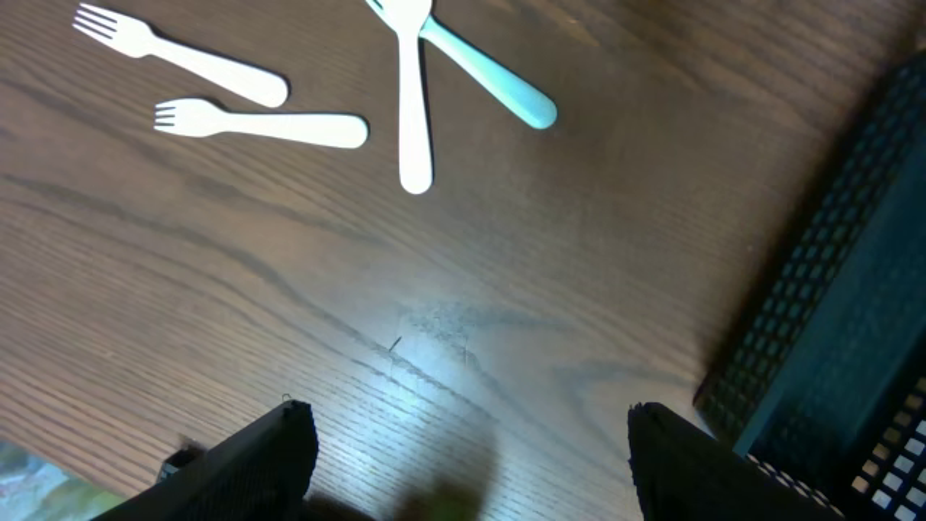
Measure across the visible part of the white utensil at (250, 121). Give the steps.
True size ≈ 16.1 cm
Opposite edges: (154, 114), (368, 130)
Size in pixels = √((368 − 154)² + (130 − 114)²) = 215 px
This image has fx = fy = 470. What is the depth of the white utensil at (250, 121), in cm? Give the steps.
Depth = focal length × true size ÷ size in pixels = 470 × 16.1 ÷ 215 = 35.2 cm
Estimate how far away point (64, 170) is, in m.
0.350
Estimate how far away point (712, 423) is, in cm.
28.1
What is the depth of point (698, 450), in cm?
7.2
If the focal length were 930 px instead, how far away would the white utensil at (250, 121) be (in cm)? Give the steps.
Depth = focal length × true size ÷ size in pixels = 930 × 16.1 ÷ 215 = 69.6 cm
